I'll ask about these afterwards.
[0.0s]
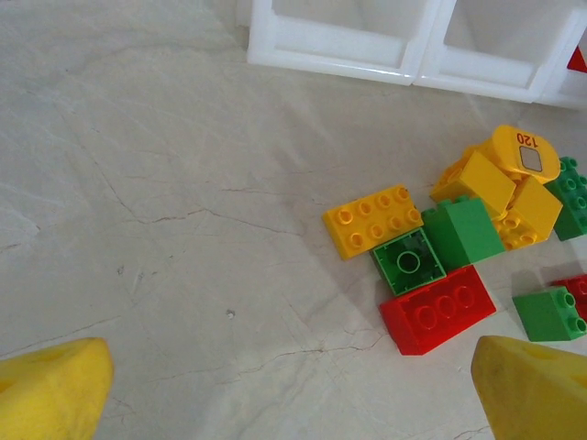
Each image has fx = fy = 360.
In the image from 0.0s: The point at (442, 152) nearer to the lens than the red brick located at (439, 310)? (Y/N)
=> N
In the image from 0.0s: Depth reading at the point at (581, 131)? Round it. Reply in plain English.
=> Around 14 inches.
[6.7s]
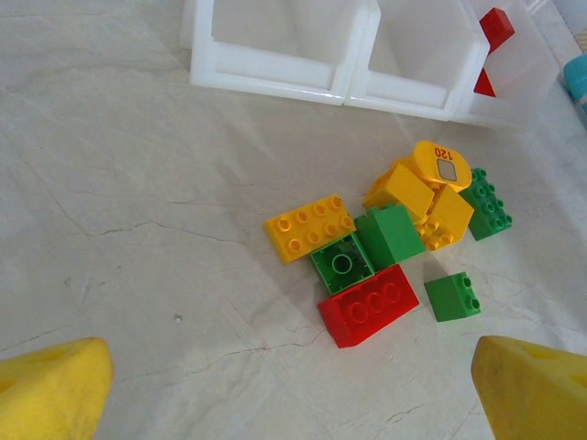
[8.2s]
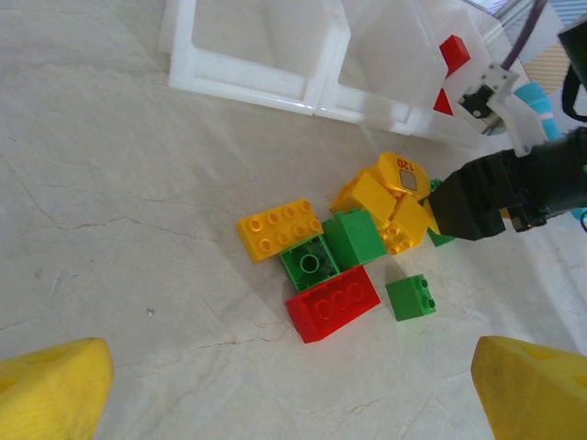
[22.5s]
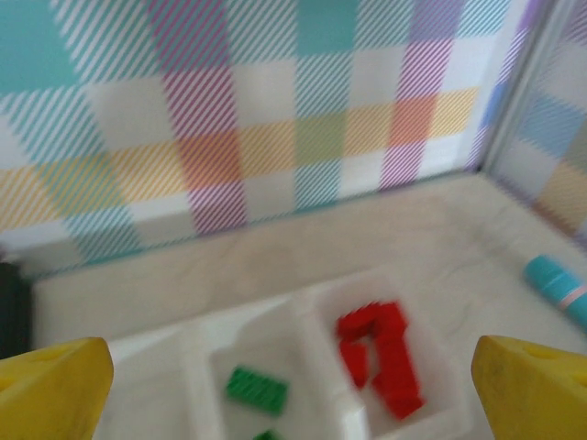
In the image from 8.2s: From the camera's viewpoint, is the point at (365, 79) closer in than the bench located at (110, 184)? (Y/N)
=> N
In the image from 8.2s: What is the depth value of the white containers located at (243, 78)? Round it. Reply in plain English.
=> Maybe 10 inches.
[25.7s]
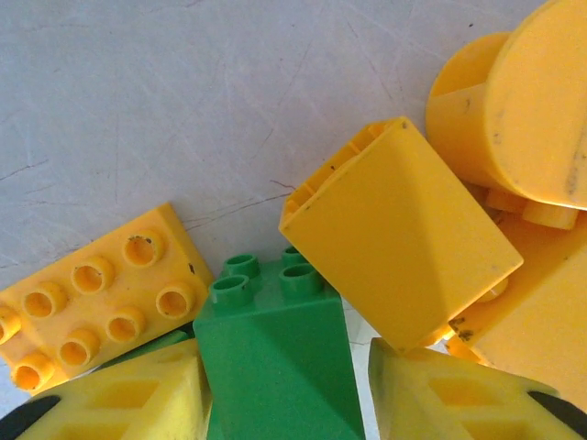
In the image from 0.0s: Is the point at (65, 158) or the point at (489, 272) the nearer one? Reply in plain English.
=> The point at (65, 158) is closer.
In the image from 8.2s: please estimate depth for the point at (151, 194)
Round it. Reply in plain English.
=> Roughly 9 inches from the viewpoint.
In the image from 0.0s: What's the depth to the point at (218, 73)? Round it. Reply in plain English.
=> Close to 9 inches.
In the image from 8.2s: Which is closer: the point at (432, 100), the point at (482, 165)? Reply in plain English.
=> The point at (482, 165) is closest.
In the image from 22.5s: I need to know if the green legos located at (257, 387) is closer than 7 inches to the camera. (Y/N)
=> N
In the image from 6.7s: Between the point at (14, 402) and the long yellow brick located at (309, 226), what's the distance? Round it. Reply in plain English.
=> Around 8 inches.
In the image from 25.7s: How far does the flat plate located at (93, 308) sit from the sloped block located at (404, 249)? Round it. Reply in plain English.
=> I'd say 3 inches.
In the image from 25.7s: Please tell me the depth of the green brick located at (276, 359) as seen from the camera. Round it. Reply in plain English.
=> Estimated at 3 inches.
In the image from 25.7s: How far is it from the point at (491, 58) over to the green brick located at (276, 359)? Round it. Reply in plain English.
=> Somewhere around 3 inches.
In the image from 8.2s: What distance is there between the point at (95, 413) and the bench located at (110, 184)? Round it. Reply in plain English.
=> Estimated: 7 inches.
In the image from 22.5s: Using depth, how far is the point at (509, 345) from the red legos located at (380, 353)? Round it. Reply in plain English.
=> Roughly 13 inches in a straight line.
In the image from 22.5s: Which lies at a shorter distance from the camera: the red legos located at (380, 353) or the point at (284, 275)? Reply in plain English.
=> The red legos located at (380, 353) is the nearer one.
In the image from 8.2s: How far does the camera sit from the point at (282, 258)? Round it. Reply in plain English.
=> Estimated at 10 inches.
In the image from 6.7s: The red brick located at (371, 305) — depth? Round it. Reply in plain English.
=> Its depth is about 9 inches.
